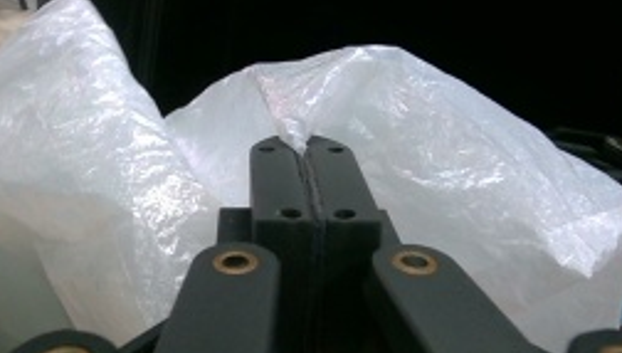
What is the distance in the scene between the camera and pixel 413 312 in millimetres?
68

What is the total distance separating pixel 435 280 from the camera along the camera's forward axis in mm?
75

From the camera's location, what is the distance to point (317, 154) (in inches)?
4.46

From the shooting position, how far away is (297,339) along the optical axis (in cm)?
9.2

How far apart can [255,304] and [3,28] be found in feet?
11.168

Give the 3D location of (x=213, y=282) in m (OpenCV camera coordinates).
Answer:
(-0.013, 0.014, 0.071)

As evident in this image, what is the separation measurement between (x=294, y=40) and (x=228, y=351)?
152.2 cm

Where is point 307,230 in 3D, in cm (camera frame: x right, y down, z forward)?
(-0.1, 0.9, 8.7)

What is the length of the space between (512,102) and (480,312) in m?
1.222

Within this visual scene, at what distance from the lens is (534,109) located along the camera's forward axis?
1.180 metres

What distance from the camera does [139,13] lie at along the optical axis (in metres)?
1.676

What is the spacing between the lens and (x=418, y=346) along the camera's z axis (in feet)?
0.208

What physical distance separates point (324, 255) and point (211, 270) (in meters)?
0.022

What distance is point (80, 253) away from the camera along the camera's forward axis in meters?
0.132

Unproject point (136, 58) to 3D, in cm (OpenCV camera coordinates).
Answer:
(-56.8, -38.6, 171.6)

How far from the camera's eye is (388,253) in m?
0.082
